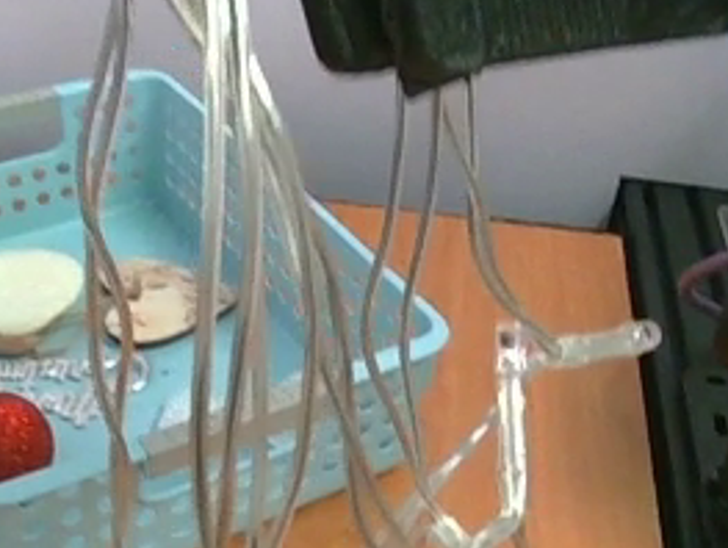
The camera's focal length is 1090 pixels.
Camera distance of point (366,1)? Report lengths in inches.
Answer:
4.1in.
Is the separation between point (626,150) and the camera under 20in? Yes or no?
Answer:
No.
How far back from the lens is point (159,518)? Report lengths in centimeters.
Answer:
42.0cm.
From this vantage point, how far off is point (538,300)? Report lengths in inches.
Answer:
24.7in.
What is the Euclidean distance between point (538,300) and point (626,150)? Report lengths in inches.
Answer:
6.6in.
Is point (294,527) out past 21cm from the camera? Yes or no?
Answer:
Yes.
